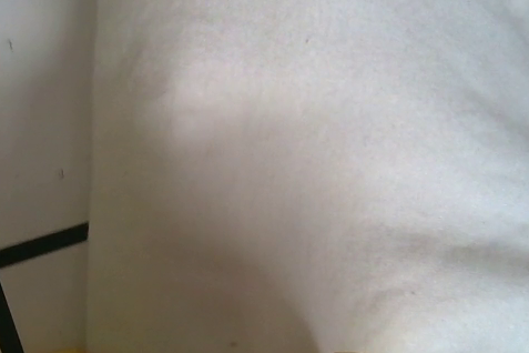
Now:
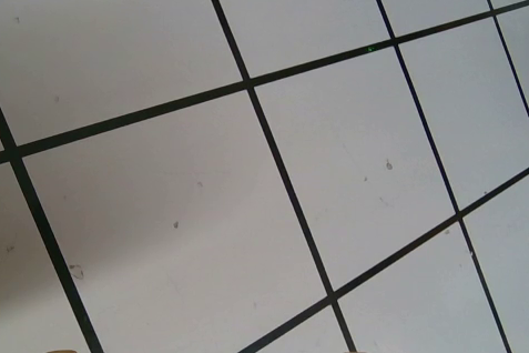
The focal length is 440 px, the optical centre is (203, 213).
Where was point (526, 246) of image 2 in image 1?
out of view
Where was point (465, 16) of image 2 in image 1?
out of view
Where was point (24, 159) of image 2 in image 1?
[1, 273]
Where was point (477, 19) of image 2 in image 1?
out of view
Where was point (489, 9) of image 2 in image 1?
out of view
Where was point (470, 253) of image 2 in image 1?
out of view
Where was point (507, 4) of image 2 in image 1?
out of view
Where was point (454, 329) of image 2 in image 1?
out of view
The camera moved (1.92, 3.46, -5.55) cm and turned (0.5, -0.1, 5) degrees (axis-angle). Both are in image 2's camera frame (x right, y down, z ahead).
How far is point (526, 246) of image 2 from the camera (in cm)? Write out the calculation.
In image 1: out of view, so can't triangulate
Depth by eye ≈ 26.0 cm
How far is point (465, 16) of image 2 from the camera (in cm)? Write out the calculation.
In image 1: out of view, so can't triangulate
Depth by eye ≈ 26.2 cm
